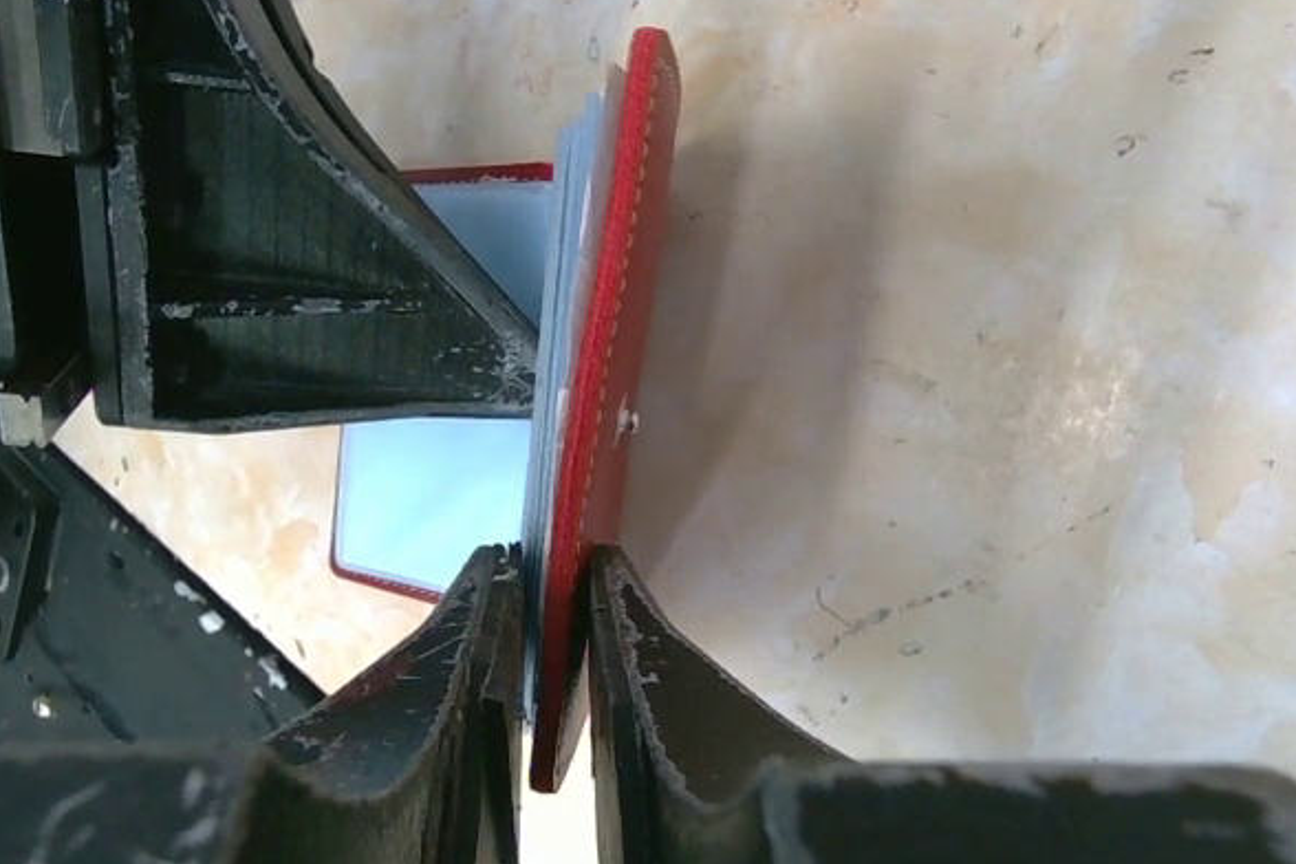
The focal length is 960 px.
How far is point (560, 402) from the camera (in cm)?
12.7
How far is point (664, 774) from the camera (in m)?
0.07
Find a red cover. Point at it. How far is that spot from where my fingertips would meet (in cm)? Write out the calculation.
Where the fingertips would meet: at (554, 566), depth ≈ 14.9 cm
Red cover: at (589, 481), depth ≈ 12.8 cm
Ahead = object depth - fingertip depth = 12.8 - 14.9 = -2.1 cm
Right of the fingertips ≈ 0.5 cm
Down from the fingertips ≈ -1.4 cm
Total distance = sqrt(ahead^2 + right^2 + down^2) = sqrt((-2.1)^2 + 0.5^2 + (-1.4)^2) = 2.6 cm
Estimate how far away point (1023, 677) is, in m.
0.16
